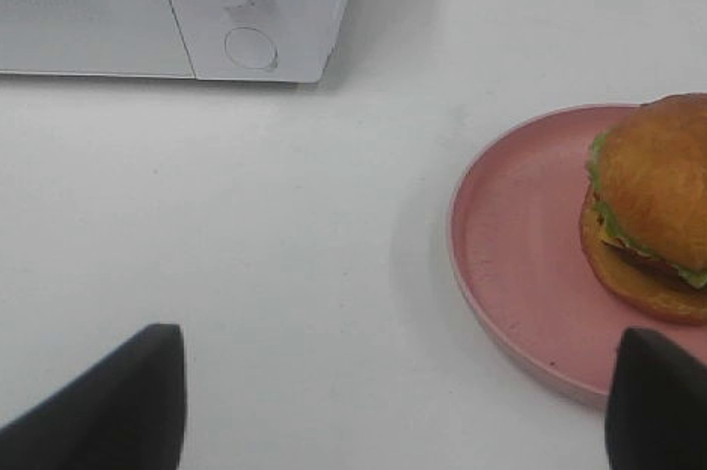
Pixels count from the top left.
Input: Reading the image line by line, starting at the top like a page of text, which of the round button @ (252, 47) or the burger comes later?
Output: The burger.
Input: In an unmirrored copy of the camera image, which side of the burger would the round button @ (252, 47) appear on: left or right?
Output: Left.
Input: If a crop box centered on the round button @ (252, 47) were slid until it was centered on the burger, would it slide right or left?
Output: Right.
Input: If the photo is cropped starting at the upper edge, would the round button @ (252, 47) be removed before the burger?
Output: Yes.
